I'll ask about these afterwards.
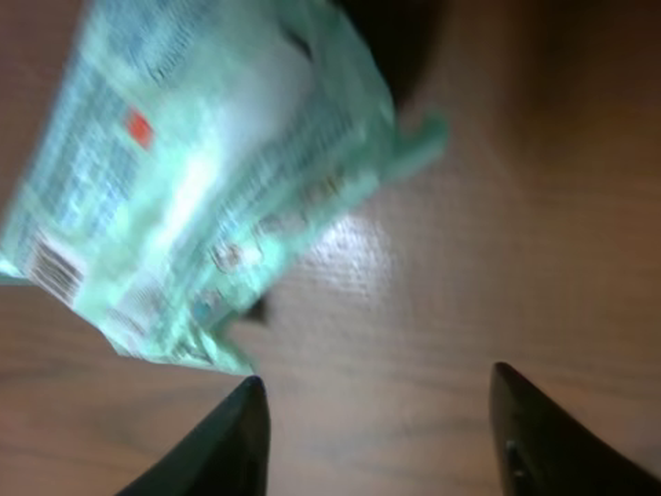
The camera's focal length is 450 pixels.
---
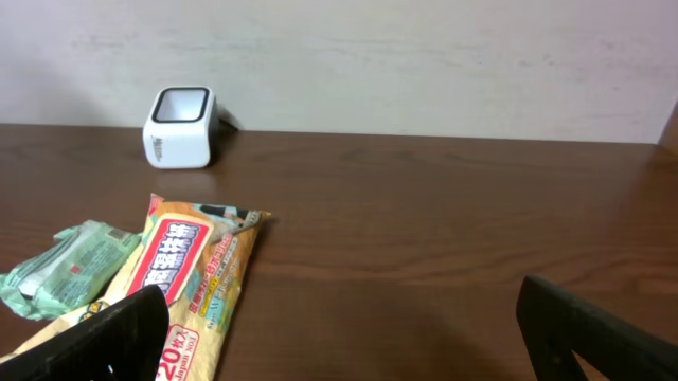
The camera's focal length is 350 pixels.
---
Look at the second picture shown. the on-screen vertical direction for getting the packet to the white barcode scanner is up
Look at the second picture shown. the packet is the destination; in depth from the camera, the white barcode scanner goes closer
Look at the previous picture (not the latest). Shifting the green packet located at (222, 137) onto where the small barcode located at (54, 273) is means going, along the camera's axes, 0.05 meters to the left, 0.03 meters down and 0.03 meters forward.
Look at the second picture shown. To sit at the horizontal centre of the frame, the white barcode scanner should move right.
